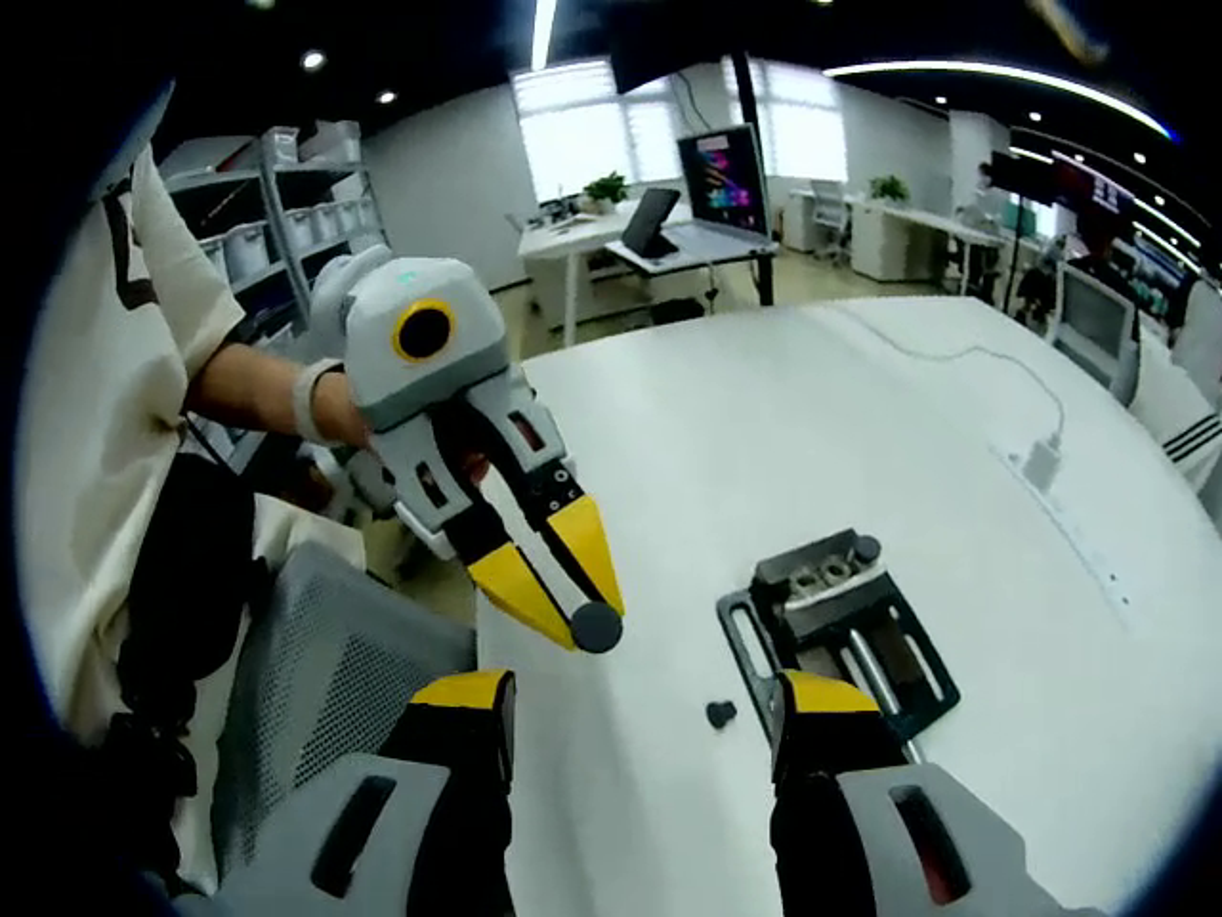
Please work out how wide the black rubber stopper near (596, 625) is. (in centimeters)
1.7 cm
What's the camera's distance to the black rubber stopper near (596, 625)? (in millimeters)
133 mm
